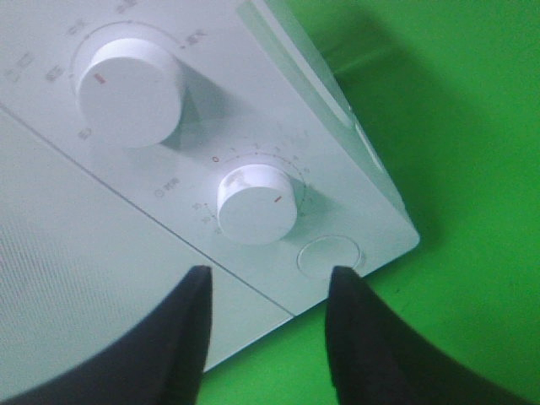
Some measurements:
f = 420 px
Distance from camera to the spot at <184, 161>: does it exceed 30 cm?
no
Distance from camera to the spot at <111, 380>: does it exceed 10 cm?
no
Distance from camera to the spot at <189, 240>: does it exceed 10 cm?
yes
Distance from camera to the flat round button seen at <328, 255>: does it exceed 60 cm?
no
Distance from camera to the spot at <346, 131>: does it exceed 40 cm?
no
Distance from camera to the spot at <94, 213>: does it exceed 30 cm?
no
